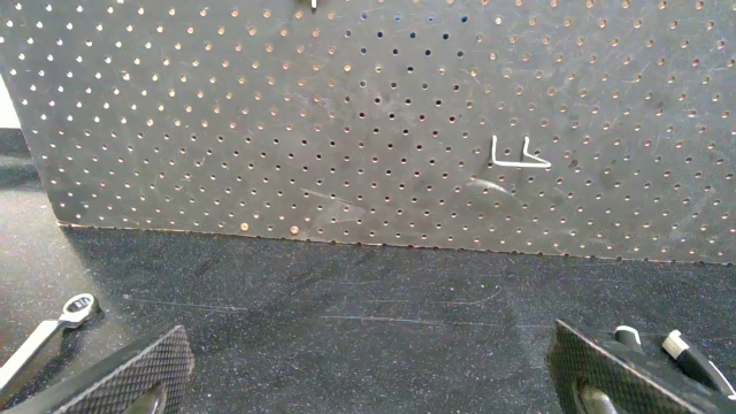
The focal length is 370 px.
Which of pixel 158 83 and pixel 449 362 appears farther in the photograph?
pixel 158 83

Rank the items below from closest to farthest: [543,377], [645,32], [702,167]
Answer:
[543,377] < [645,32] < [702,167]

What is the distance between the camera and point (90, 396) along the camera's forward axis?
0.068 metres

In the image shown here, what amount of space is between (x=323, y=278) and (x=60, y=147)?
11.29 inches

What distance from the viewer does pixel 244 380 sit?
0.819 feet

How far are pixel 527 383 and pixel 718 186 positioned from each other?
25.6cm

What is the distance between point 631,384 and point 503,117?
11.10 inches

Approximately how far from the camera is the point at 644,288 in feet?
1.082

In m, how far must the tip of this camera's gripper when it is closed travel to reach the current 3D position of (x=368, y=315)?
0.210

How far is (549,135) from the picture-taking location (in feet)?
1.044

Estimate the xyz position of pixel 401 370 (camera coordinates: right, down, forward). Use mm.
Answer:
(29, 113, 257)

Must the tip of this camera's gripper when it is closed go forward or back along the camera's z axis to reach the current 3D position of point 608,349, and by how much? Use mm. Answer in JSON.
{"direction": "back", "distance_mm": 21}

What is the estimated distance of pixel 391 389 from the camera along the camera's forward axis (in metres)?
0.245

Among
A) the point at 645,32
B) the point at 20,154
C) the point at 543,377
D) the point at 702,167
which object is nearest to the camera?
the point at 543,377

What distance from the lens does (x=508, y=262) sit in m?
0.358

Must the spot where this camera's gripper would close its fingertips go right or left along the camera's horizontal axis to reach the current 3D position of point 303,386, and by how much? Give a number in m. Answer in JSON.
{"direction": "left", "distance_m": 0.038}

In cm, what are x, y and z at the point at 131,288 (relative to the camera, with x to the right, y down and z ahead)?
(-19.9, 7.0, 32.2)

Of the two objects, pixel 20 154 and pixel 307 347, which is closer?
pixel 307 347

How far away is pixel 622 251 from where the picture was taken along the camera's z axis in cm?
36.1

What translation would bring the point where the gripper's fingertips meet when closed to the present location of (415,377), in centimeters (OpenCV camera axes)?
(3.8, 8.0, 15.7)

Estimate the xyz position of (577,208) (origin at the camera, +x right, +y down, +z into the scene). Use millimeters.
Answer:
(203, 1, 346)

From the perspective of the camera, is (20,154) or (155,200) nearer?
(155,200)

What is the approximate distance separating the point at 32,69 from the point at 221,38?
0.178 meters

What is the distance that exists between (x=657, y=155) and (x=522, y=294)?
16.7 centimetres

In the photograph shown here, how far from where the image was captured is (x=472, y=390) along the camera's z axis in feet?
0.804

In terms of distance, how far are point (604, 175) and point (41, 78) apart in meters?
0.509

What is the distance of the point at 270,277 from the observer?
1.105 feet
